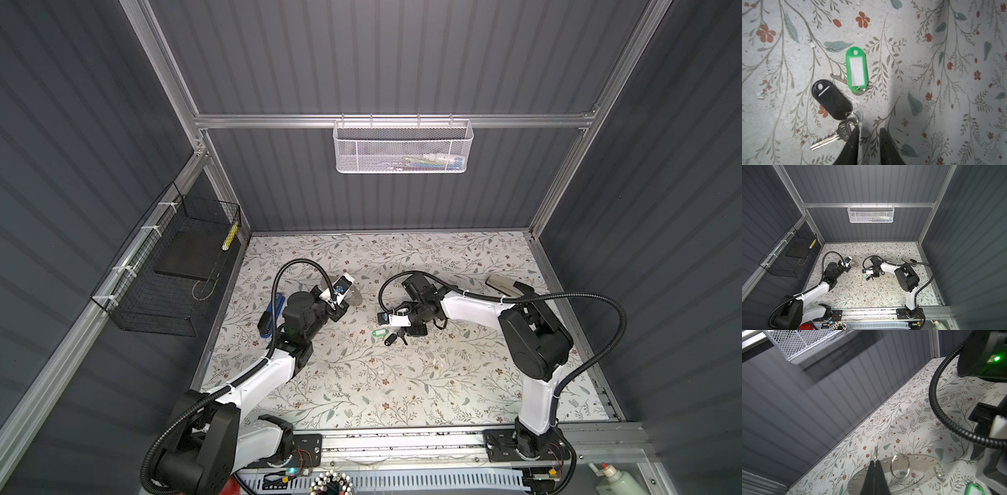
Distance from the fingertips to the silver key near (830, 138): 1.8 inches.
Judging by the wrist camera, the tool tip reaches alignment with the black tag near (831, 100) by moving up.
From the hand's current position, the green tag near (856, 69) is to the left.
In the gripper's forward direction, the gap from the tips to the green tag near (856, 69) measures 1.5 inches.
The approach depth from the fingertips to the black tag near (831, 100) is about 0.8 inches.
